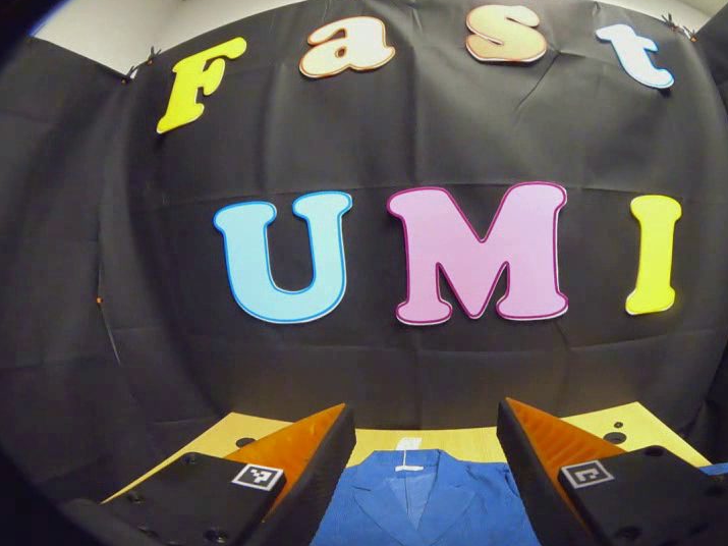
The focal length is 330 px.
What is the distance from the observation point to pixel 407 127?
57.2cm

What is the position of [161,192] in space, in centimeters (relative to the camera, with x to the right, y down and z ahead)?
(-60.4, -25.8, 79.3)

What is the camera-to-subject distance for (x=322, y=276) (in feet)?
2.24

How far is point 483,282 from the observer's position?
0.59 m

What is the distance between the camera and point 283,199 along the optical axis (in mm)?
677

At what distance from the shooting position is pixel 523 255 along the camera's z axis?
1.836 ft

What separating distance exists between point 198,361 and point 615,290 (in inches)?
43.92

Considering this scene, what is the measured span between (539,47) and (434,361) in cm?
81.4

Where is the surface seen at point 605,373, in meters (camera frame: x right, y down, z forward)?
(0.533, 0.266, 0.554)

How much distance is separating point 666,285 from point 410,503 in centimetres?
73.5

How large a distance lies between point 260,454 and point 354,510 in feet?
1.80

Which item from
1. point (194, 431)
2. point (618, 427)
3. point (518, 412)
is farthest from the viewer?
point (194, 431)

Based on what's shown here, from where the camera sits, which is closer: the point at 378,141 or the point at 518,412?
the point at 518,412

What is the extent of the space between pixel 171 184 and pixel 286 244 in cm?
44.4

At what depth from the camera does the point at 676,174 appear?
0.41 m

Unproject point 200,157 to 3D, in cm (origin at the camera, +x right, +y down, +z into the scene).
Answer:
(-44.2, -33.3, 72.8)

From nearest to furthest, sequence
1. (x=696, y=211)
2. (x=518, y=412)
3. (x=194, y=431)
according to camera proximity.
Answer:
1. (x=518, y=412)
2. (x=696, y=211)
3. (x=194, y=431)

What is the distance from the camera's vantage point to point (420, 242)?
0.61m

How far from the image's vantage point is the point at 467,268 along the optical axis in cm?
59.6

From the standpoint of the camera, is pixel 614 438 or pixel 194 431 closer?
pixel 614 438

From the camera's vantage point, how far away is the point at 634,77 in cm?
38.8

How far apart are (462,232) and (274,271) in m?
0.42

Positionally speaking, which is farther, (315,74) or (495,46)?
(315,74)
